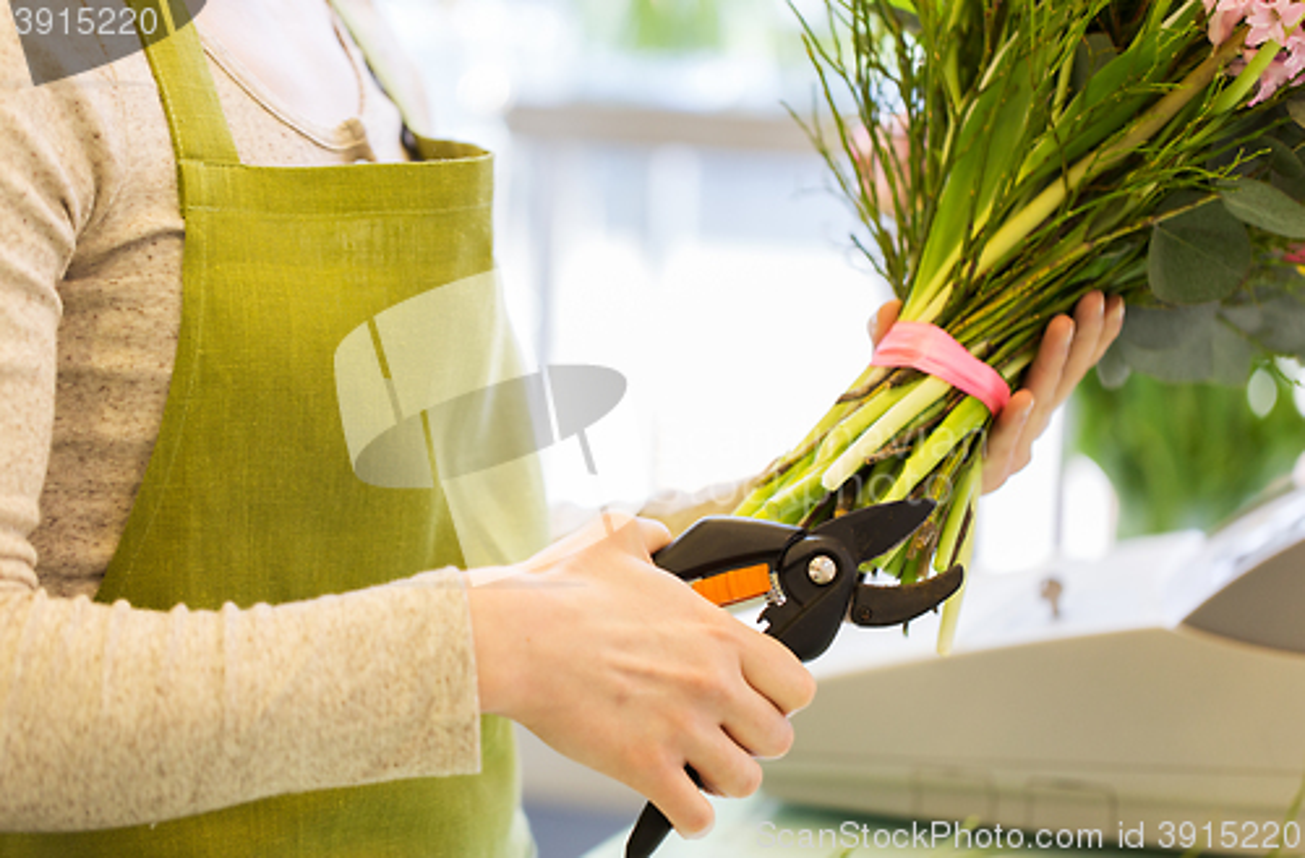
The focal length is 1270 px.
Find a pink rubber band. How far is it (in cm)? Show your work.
Position in the image: (943, 361)
Endpoints: (888, 335), (1008, 395)
Apparent size = √((1008 - 888)² + (395 - 335)²) = 134 px
Physical size ≈ 6.4 cm
Distance from the camera = focal length × physical size / apparent size = 1270 × 6.4 / 134 = 60.7 cm
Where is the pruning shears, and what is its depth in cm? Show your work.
Position in the image: (799, 588)
Endpoints: (627, 841), (930, 502)
Apparent size = √((930 - 627)² + (841 - 502)²) = 455 px
Physical size ≈ 18.6 cm
Distance from the camera = focal length × physical size / apparent size = 1270 × 18.6 / 455 = 51.9 cm
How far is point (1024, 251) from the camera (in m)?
0.63
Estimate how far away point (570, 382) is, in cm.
53.9
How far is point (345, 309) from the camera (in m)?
0.53
